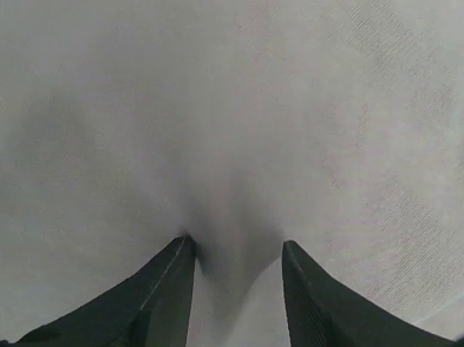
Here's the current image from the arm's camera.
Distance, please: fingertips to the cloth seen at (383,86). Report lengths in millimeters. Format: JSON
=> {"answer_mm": 67}
